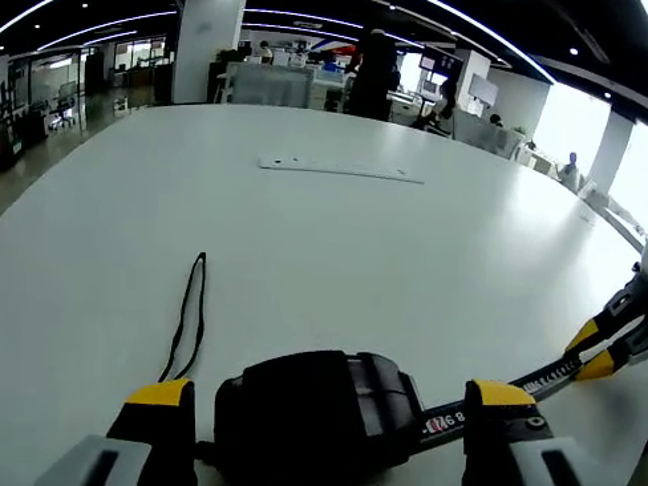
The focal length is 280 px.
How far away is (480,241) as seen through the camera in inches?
13.98

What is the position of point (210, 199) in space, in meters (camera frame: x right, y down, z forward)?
(-0.136, -0.053, 0.315)

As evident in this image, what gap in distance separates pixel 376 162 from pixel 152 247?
17.05 inches

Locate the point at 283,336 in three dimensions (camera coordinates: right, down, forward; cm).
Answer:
(-2.9, 6.4, 18.5)

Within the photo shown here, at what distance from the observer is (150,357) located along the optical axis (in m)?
0.148

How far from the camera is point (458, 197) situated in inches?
19.05

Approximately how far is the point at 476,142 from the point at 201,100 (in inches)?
190.92

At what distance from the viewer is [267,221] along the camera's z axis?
0.297m

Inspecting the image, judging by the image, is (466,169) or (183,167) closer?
(183,167)

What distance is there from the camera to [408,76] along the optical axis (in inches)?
202.09

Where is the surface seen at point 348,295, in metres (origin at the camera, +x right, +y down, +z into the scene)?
(0.020, 0.043, 0.228)

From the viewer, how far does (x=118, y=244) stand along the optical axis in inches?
8.77

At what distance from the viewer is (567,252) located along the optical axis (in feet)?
1.368

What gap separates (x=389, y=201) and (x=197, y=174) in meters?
0.281

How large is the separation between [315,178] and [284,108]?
2.058 ft

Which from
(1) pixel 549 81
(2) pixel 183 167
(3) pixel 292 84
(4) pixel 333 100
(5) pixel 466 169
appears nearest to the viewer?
(2) pixel 183 167

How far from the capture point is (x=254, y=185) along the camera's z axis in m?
0.360

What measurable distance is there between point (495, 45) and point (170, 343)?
266.39 inches

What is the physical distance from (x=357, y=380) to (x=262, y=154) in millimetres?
442

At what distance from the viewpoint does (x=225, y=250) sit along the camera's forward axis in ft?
0.810

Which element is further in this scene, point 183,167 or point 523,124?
point 523,124

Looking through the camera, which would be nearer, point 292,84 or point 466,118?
point 466,118

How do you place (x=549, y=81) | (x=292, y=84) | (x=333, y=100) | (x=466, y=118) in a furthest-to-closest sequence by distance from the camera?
(x=549, y=81) > (x=333, y=100) > (x=292, y=84) > (x=466, y=118)
